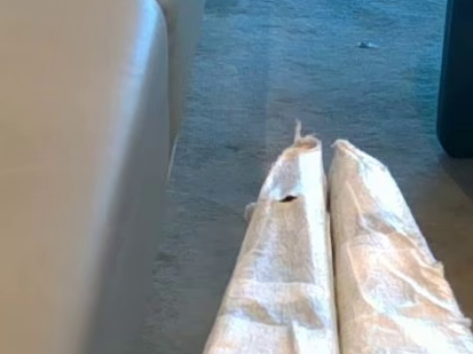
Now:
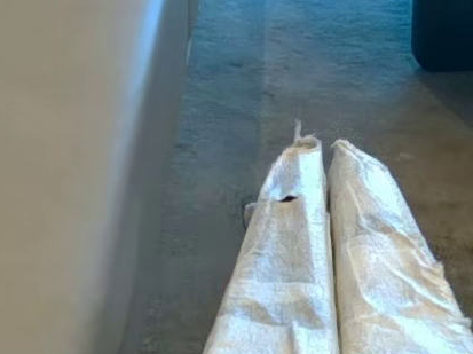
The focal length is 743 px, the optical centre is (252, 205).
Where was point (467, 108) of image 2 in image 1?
out of view
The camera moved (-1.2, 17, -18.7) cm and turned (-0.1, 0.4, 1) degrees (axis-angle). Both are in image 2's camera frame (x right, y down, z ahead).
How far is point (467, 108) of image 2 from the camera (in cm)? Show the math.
Match in image 1: out of view, so can't triangulate
Depth by eye ~ 132.3 cm
